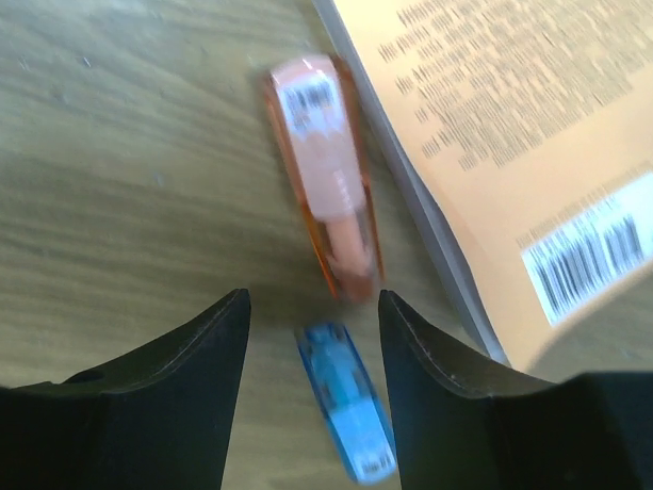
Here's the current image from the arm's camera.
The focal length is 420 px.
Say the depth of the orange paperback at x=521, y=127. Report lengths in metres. around 0.128 metres
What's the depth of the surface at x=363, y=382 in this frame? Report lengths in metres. around 0.170 metres
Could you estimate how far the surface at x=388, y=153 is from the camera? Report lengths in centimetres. around 14.0 centimetres
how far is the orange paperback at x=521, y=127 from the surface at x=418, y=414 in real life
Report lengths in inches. around 3.8 inches
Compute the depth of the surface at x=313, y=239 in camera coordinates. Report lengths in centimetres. around 14.6 centimetres
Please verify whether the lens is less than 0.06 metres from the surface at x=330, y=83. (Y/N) N
